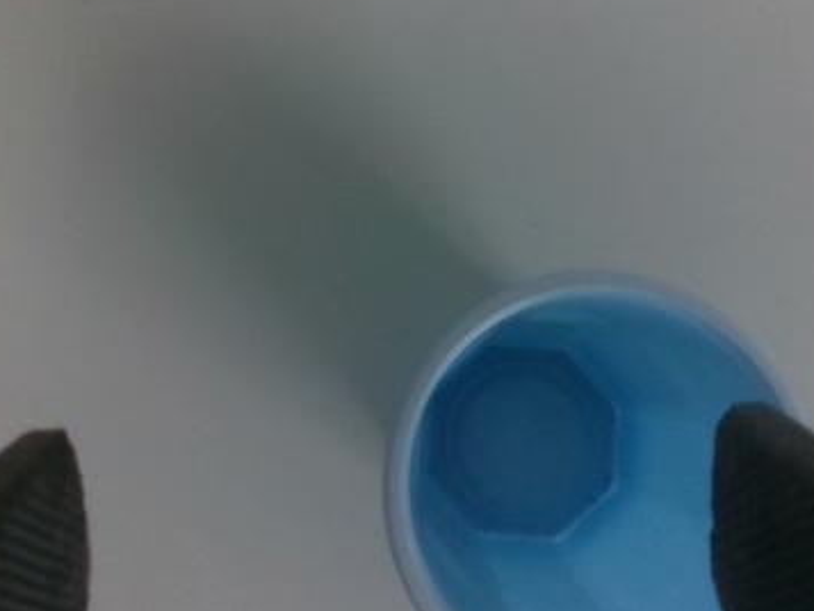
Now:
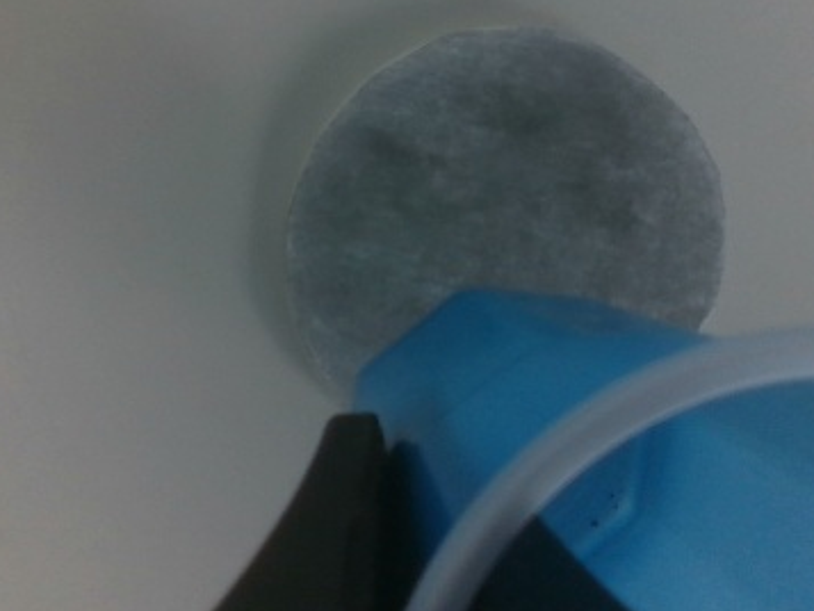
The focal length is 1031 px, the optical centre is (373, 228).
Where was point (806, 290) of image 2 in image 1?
out of view
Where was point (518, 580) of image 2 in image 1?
on the gripper
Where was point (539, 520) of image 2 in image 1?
on the gripper
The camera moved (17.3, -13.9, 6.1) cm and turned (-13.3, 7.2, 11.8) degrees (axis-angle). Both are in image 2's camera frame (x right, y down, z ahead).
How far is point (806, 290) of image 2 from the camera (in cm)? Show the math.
Match in image 1: out of view, so can't triangulate
Depth ≈ 22.3 cm
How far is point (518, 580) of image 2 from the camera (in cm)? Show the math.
Match in image 1: it moves with the camera, so can't triangulate
Depth ≈ 8.3 cm
